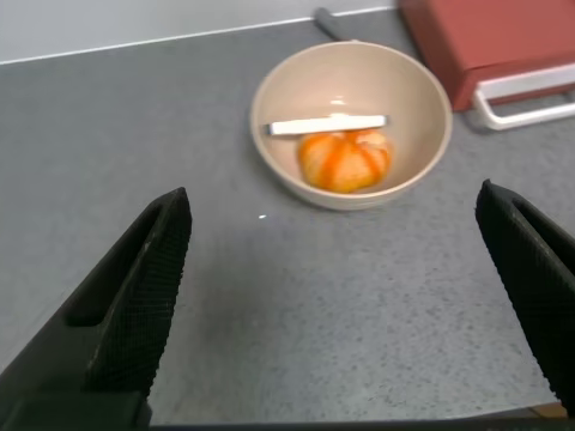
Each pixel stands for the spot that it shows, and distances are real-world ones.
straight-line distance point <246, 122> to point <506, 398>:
42.2 cm.
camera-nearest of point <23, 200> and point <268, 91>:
Point <268, 91>.
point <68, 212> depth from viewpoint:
47.3 cm.
